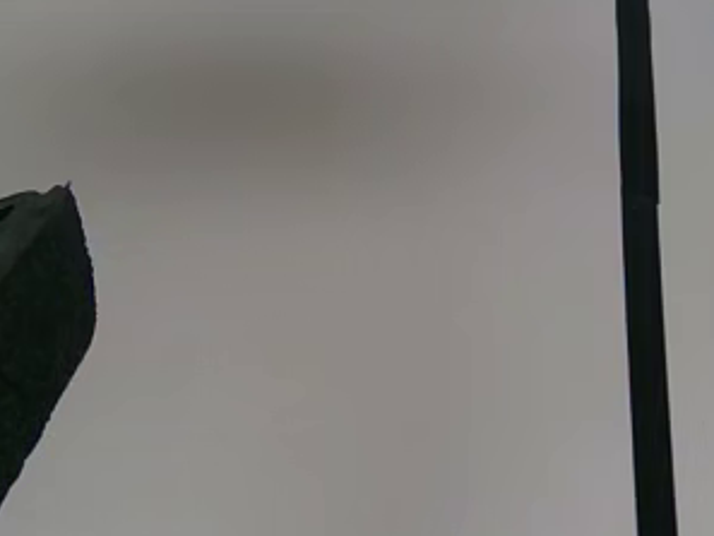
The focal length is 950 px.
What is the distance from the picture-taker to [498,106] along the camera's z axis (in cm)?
47.5

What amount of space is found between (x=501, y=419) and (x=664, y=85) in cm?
19.5

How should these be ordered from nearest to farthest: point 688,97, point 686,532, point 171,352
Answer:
point 686,532 → point 171,352 → point 688,97

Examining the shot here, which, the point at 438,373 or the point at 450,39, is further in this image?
the point at 450,39

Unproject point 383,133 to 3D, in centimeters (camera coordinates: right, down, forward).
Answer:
(1.4, -6.8, 47.3)

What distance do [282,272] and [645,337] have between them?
0.172 meters

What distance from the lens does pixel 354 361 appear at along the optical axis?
43.8 cm

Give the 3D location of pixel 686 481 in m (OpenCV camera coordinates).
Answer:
(0.145, 0.094, 0.415)

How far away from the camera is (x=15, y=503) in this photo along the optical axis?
426 mm

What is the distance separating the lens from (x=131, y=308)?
0.451 m

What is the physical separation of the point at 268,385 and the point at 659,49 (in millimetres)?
265

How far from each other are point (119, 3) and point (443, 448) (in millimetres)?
284

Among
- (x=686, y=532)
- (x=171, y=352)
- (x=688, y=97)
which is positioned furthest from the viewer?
(x=688, y=97)

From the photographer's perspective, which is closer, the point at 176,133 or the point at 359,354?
the point at 359,354

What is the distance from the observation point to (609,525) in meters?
0.411

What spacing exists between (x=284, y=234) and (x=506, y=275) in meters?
0.107

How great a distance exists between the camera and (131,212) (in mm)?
466

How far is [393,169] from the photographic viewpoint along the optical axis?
0.467m

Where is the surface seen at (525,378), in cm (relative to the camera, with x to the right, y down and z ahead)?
(7.7, 5.0, 43.2)

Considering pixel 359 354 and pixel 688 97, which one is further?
pixel 688 97

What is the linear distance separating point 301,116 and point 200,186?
2.37 inches

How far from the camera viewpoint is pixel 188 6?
0.501 m

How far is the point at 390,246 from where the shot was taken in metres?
0.454
